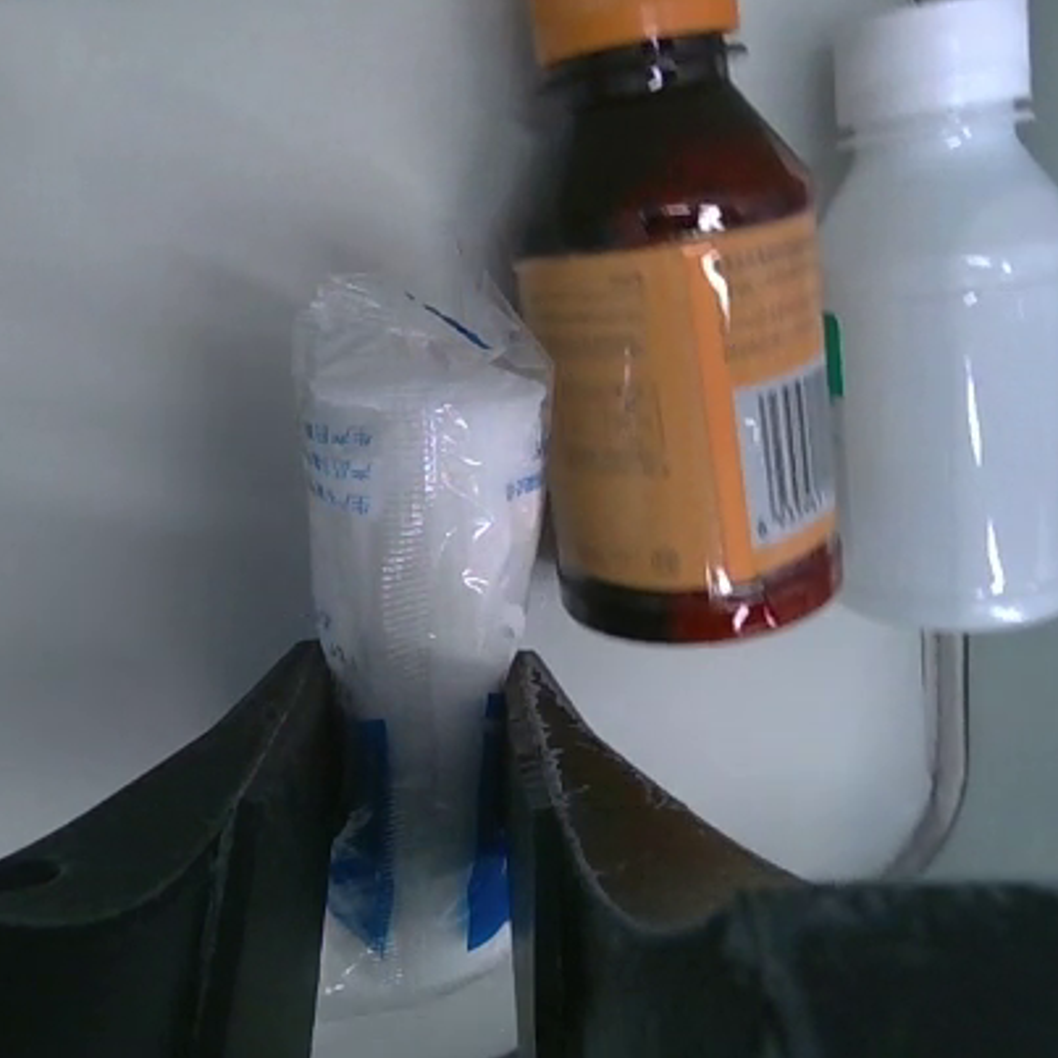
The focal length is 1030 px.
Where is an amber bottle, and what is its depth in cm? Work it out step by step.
Location: (670, 253)
Edge pixels: (521, 286), (814, 263)
Span in the image = sqrt((814 - 521)**2 + (286 - 263)**2) = 294 px
True span ~ 4.0 cm
Depth = focal length * true span / span in the image = 1030 * 4.0 / 294 = 14.0 cm
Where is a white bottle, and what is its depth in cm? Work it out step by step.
Location: (956, 248)
Edge pixels: (941, 4), (982, 628)
Span in the image = sqrt((982 - 941)**2 + (628 - 4)**2) = 625 px
True span ~ 9.7 cm
Depth = focal length * true span / span in the image = 1030 * 9.7 / 625 = 16.0 cm
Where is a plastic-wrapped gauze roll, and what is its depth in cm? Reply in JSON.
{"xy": [418, 400], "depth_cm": 11.6}
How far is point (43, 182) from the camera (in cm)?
13.9
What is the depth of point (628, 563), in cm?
14.7
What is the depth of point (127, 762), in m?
0.161
